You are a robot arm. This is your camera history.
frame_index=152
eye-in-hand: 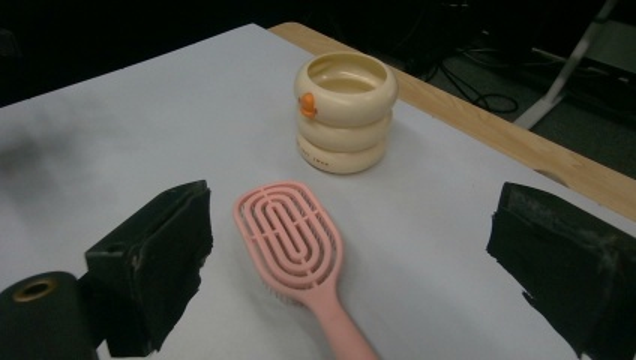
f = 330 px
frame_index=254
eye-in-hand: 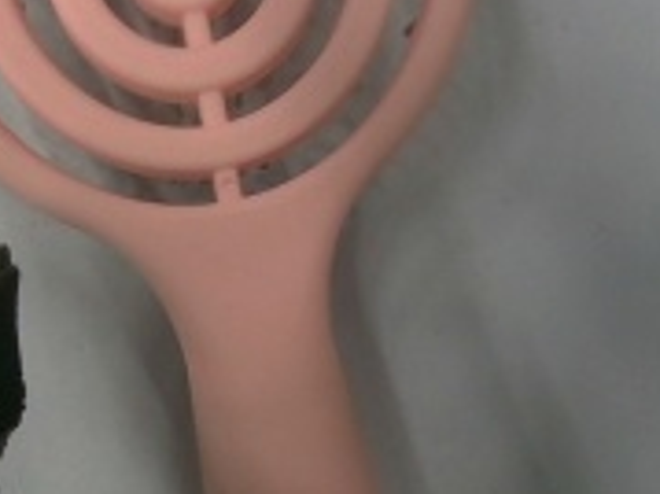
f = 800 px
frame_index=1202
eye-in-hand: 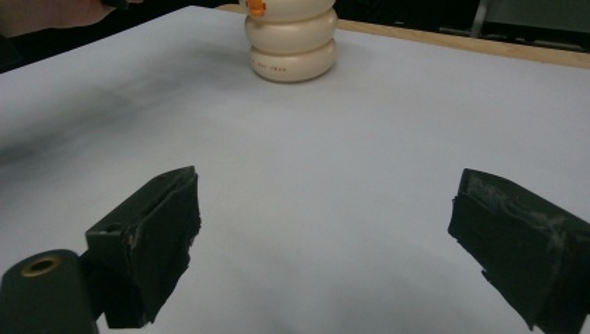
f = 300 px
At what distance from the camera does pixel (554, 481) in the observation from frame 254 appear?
around 132 millimetres

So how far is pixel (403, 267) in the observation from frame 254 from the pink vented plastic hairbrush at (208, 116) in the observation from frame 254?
around 46 millimetres

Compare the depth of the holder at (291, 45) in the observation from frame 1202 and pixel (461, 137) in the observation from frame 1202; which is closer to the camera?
pixel (461, 137) in the observation from frame 1202

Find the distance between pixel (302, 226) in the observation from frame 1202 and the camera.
around 198 millimetres

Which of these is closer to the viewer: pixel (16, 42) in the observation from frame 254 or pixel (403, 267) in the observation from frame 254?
pixel (16, 42) in the observation from frame 254

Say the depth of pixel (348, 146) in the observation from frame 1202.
around 253 millimetres

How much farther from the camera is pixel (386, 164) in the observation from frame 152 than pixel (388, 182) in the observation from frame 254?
239 millimetres

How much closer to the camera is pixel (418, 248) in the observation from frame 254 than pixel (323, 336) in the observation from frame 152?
116 millimetres

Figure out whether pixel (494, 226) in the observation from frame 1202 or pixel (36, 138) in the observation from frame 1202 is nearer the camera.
pixel (494, 226) in the observation from frame 1202

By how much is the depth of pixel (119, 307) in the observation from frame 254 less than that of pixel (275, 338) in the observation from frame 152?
121 millimetres

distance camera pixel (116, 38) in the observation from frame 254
around 94 millimetres

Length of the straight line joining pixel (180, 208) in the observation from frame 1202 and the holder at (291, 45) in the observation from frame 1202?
around 264 millimetres

